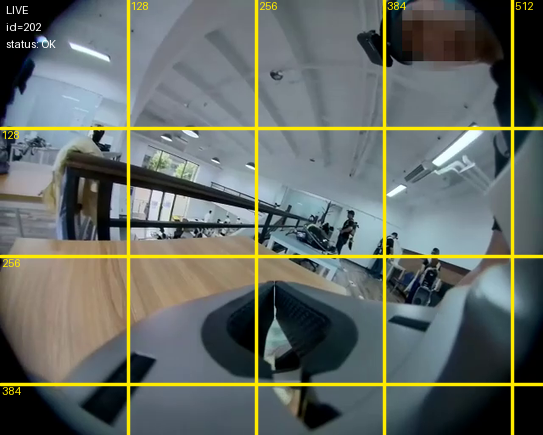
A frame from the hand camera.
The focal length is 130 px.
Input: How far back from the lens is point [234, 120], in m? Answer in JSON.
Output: {"answer_m": 3.77}
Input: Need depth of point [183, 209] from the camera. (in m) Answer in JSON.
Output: {"answer_m": 5.80}
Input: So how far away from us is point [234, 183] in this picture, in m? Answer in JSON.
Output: {"answer_m": 6.37}
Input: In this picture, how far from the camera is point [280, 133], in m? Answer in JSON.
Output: {"answer_m": 4.05}
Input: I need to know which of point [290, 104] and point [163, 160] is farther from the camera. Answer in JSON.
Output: {"answer": "point [163, 160]"}
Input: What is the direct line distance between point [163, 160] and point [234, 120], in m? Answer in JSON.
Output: {"answer_m": 3.78}
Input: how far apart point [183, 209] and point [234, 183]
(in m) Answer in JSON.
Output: {"answer_m": 2.98}
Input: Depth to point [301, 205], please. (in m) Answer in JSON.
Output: {"answer_m": 5.74}
